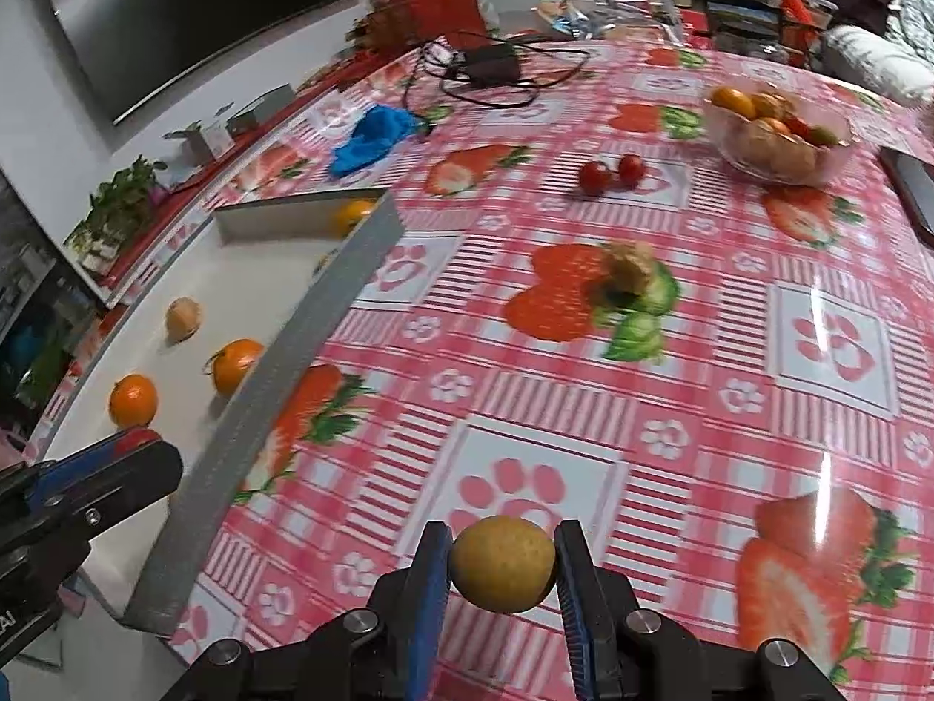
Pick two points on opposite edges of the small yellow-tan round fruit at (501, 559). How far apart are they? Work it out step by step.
Real size ≈ 2.4 cm
Edges: (494, 611), (508, 516)
Size in the image = √((508 − 494)² + (611 − 516)²) = 96 px
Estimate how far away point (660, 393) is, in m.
0.184
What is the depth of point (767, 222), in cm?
23.2
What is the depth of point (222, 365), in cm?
20.2
